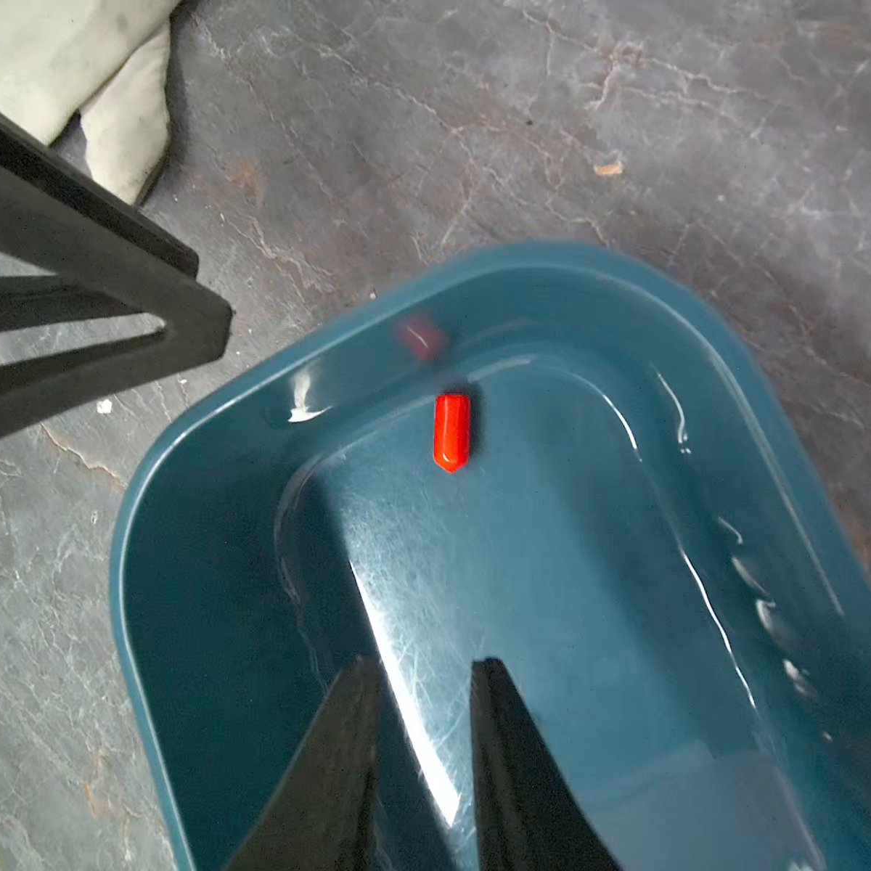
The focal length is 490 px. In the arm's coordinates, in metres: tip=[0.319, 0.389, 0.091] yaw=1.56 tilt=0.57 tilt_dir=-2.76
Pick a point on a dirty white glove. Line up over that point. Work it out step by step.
Dirty white glove: pixel (48, 59)
Spot straight below the gripper: (477, 593)
Error right in the picture ≈ -0.185 m
Error up in the picture ≈ 0.202 m
Picture right, in the arm's axes = (cos(yaw), sin(yaw)) = (cos(1.56), sin(1.56)) = (0.011, 1.000)
Picture up, in the arm's axes = (-sin(yaw), cos(yaw)) = (-1.000, 0.011)
Move = error right × picture right + error up × picture up = -0.185 × (0.011, 1.000) + 0.202 × (-1.000, 0.011) = (-0.204, -0.183) m
Target = tip + move = (0.319, 0.389) + (-0.204, -0.183) = (0.115, 0.206) m
Length of the move = √((-0.204)² + (-0.183)²) = 0.274 m
Already lined up (within 0.02 m)? 0.274 ≥ 0.02, so no
